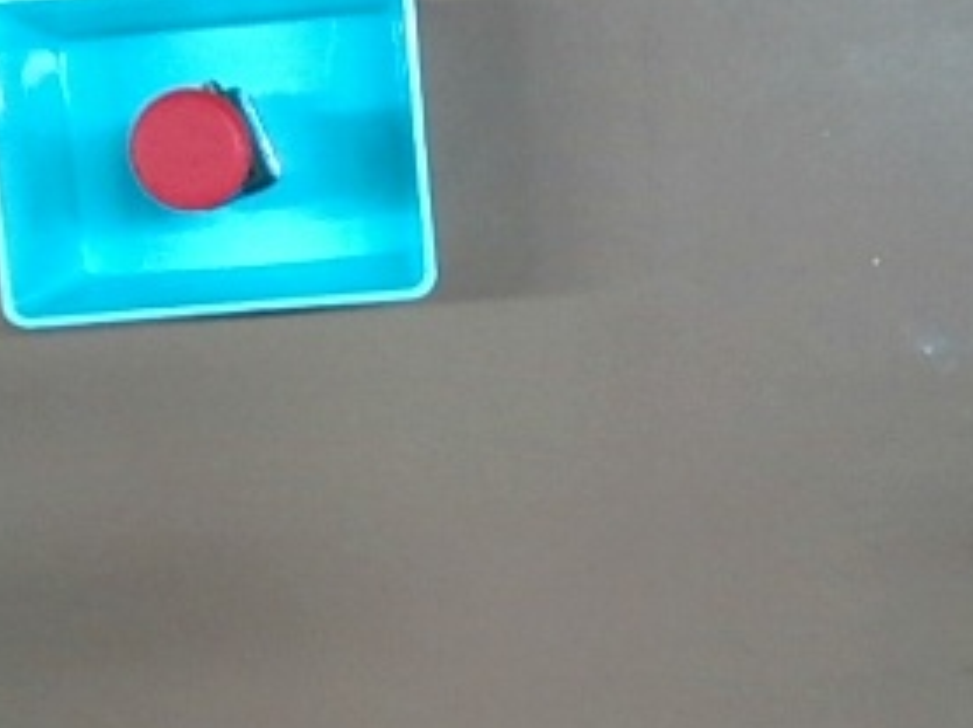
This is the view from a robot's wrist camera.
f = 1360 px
gripper aperture needed for the red button at (190, 138), in centimetres? Leave out the unit.
3.7
